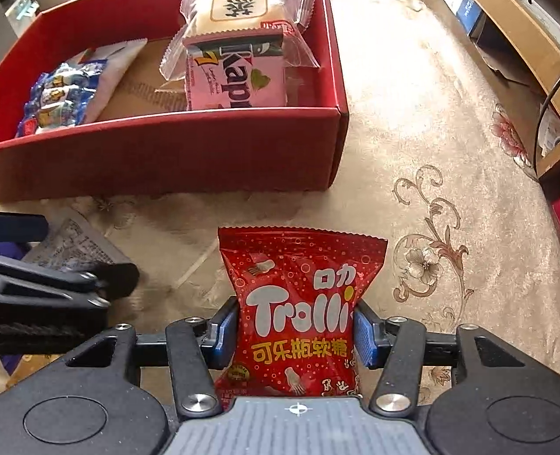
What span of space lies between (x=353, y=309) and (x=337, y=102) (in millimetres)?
87

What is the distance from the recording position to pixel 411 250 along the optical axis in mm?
178

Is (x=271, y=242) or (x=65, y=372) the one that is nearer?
(x=65, y=372)

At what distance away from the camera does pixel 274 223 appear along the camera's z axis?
0.614 ft

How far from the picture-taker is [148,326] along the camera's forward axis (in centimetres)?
16.8

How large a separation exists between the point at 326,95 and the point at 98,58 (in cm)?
22.0

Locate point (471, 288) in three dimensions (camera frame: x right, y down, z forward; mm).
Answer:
(112, 36, 167)

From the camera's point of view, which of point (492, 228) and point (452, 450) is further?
point (492, 228)

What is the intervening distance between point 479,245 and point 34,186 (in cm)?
29.8

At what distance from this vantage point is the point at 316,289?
0.126m

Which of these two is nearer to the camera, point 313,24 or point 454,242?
point 454,242

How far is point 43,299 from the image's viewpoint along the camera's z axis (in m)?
0.106

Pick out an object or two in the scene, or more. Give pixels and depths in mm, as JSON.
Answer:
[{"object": "box", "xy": [167, 161], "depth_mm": 162}, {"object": "cloth", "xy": [453, 152], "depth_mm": 201}, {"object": "red Trolli bag", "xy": [299, 311], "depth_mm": 122}]

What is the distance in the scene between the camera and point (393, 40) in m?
0.248

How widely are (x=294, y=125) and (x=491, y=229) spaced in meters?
0.143

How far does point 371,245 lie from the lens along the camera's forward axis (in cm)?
13.0

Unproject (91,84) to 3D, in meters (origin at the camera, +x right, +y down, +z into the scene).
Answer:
(-0.143, -0.107, 0.201)

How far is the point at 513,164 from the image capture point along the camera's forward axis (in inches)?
7.75
